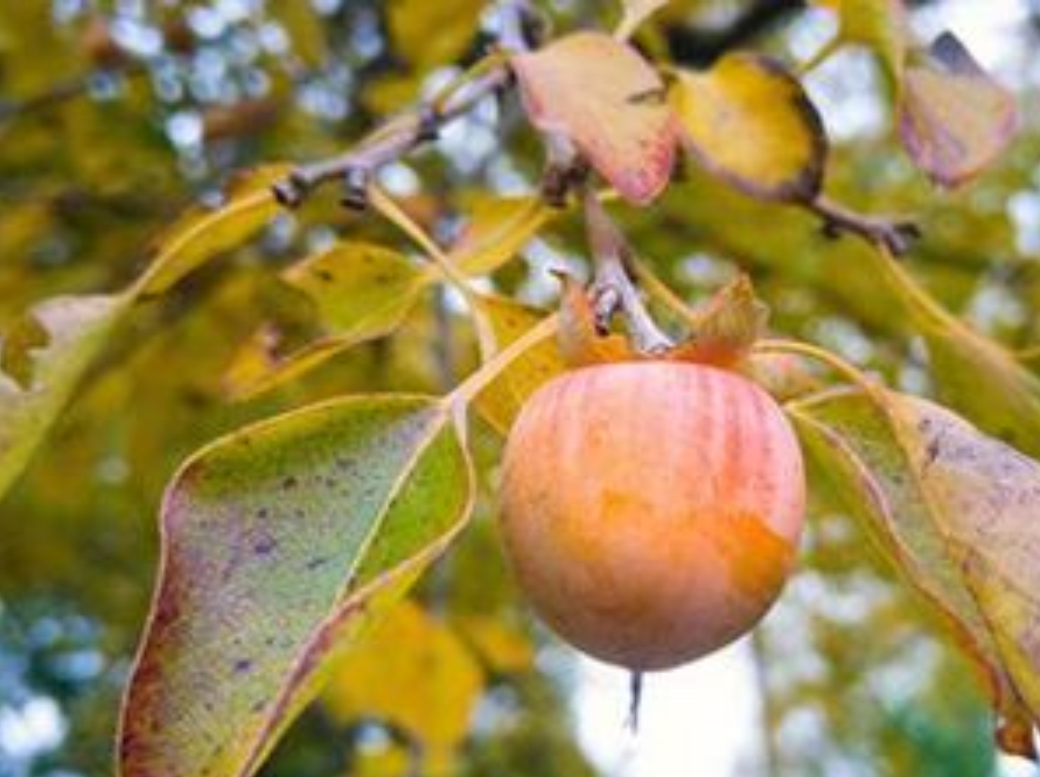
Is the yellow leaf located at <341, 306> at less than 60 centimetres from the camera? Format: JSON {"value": true}
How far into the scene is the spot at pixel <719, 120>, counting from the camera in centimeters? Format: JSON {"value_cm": 43.7}
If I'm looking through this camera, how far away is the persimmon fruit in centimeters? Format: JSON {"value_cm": 36.1}
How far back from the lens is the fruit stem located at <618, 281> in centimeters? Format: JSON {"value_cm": 40.4}
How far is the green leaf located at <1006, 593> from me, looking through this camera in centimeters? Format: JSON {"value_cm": 36.6}
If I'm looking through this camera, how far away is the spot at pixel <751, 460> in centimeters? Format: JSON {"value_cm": 36.7}
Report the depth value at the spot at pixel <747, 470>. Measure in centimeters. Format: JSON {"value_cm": 36.7}
